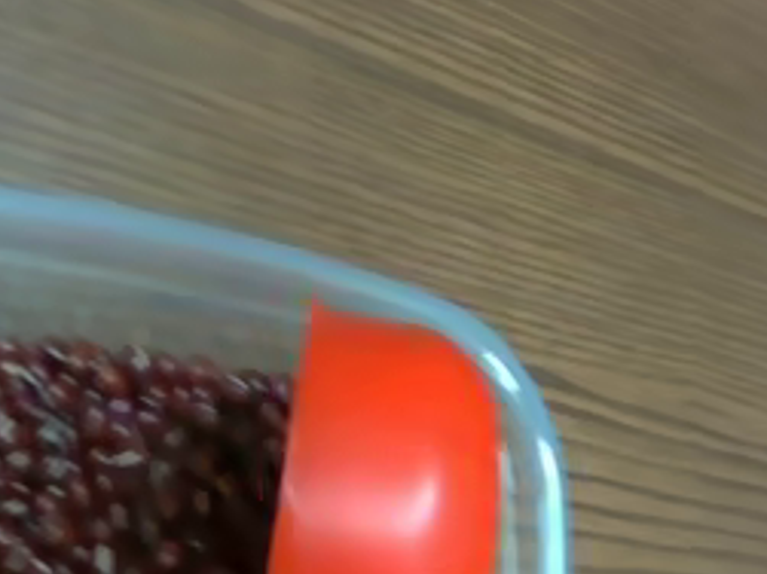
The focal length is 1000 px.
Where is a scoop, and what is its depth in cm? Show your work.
Location: (389, 496)
Opposite edges: (283, 505), (495, 535)
Size in the image = sqrt((495 - 283)^2 + (535 - 505)^2) = 214 px
True size: about 2.8 cm
Distance = focal length * true size / size in the image = 1000 * 2.8 / 214 = 13.1 cm
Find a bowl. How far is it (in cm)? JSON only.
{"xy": [16, 264], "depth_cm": 16.9}
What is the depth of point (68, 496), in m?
0.189
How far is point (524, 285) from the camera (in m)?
0.310
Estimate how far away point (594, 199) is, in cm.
33.2
